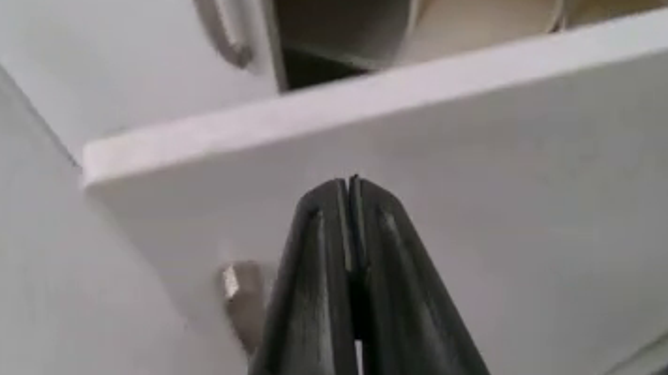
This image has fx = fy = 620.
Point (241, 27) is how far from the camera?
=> It's roughly 0.32 m from the lens.
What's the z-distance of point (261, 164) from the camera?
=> Looks like 0.14 m.
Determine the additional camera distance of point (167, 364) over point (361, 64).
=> It's 0.53 m farther away.
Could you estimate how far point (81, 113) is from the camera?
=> Somewhere near 0.51 m.
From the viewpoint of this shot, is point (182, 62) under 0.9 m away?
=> Yes.
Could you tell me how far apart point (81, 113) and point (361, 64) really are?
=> approx 0.24 m
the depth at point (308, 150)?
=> About 0.14 m.
